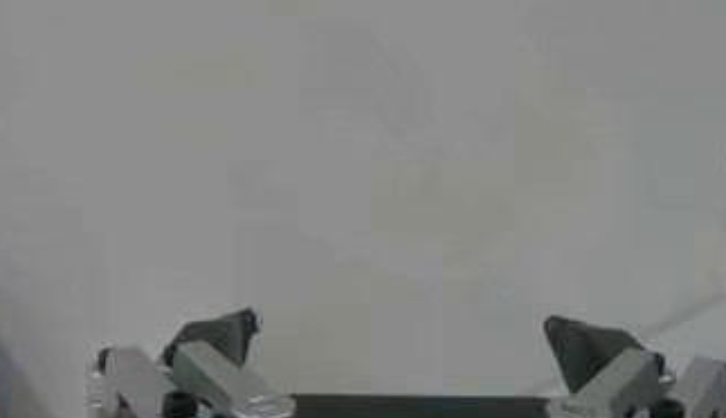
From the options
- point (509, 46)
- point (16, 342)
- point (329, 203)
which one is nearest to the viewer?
point (509, 46)

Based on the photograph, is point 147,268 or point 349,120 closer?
point 349,120

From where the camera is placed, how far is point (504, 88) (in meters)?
0.674

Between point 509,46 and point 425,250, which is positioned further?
point 425,250

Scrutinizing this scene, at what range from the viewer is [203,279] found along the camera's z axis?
0.766 meters

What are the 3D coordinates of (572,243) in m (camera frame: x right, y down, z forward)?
(0.200, 0.032, 0.708)

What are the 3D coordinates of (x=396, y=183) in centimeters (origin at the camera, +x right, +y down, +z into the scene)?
(3.3, -2.6, 71.3)

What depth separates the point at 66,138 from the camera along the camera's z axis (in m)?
0.740

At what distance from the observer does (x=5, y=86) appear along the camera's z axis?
0.732 m

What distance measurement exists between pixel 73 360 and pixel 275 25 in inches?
16.59

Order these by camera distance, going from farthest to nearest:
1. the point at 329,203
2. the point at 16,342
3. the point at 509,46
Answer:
the point at 16,342
the point at 329,203
the point at 509,46

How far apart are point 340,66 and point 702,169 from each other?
1.138 ft

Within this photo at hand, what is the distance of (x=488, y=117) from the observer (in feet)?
2.243

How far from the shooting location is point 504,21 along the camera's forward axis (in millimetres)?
656

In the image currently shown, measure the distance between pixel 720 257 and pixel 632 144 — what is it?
12.37 inches

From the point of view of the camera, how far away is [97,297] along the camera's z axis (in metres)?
0.786

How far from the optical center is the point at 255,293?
2.506 feet

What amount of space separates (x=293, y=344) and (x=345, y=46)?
310 mm

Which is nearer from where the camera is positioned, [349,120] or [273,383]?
[349,120]

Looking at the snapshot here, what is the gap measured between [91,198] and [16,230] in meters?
0.091

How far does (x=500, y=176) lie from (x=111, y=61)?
0.392 metres

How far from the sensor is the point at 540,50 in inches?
25.96

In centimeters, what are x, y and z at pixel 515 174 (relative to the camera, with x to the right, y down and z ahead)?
(14.4, -3.4, 69.6)
